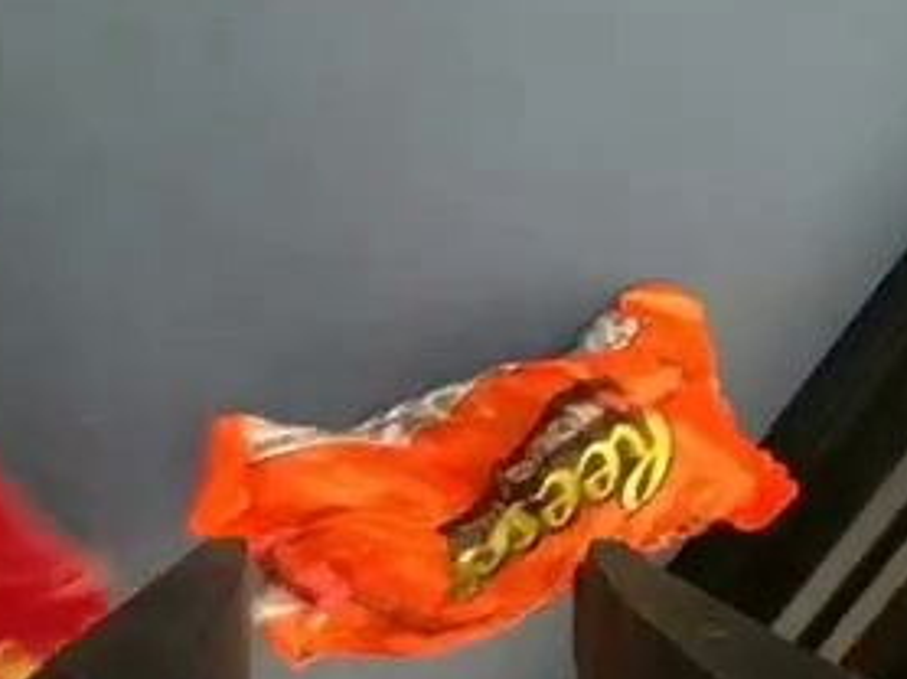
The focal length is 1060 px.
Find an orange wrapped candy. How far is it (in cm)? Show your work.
Position in the image: (487, 510)
Opposite edges: (454, 382), (528, 616)
Size in pixels = sqrt((528 - 454)^2 + (616 - 382)^2) = 245 px
Physical size ≈ 2.7 cm
Depth = focal length * physical size / size in pixels = 1060 * 2.7 / 245 = 11.7 cm
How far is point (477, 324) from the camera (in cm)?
12.2
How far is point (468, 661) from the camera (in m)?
0.146
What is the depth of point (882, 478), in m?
0.140
